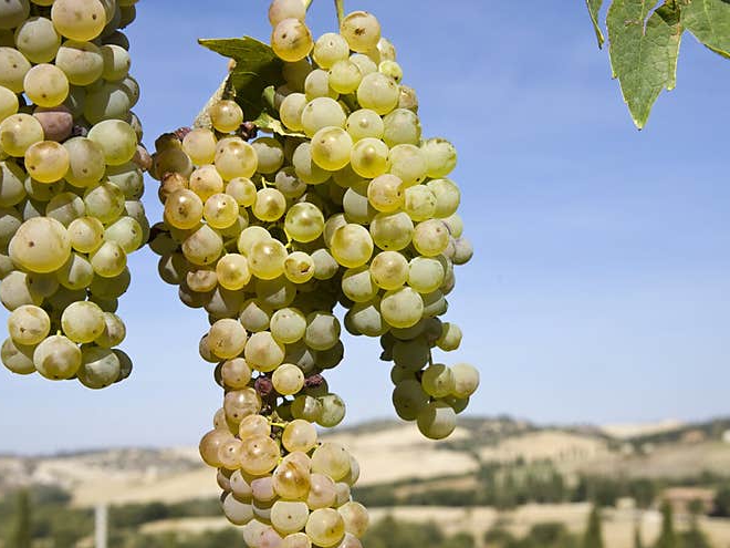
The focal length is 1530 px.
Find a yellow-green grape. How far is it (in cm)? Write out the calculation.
Location: (40, 245)
Edge pixels: (10, 251), (69, 239)
Apparent size = √((69 − 10)² + (251 − 239)²) = 60 px
Physical size ≈ 1.8 cm
Distance = focal length × physical size / apparent size = 1530 × 1.8 / 60 = 45.9 cm
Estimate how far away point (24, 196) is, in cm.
45.3
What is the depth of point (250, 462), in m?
0.458
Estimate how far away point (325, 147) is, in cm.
45.6
